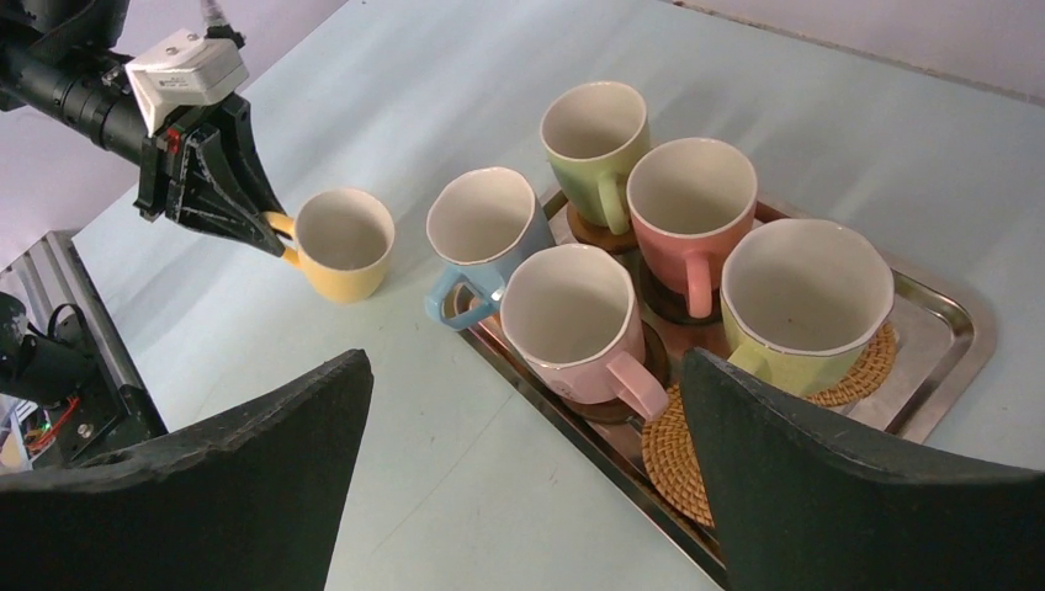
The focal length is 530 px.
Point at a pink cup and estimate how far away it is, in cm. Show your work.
Position in the image: (694, 179)
Endpoints: (655, 275), (719, 142)
Size in the image = √((719 − 655)² + (275 − 142)²) = 148 px
Physical size ≈ 10.1 cm
Distance from the camera = focal length × physical size ÷ size in the image = 530 × 10.1 ÷ 148 = 36.2 cm
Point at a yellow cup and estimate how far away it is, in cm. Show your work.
Position in the image: (343, 228)
Endpoints: (320, 193), (357, 300)
Size in the image = √((357 − 320)² + (300 − 193)²) = 113 px
Physical size ≈ 10.2 cm
Distance from the camera = focal length × physical size ÷ size in the image = 530 × 10.2 ÷ 113 = 47.8 cm
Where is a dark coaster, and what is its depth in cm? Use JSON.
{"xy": [608, 413], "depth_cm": 39.2}
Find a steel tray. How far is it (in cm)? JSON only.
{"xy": [942, 319], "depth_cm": 36.4}
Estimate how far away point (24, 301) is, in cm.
69.5
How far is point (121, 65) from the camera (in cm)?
36.0
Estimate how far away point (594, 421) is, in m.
0.40
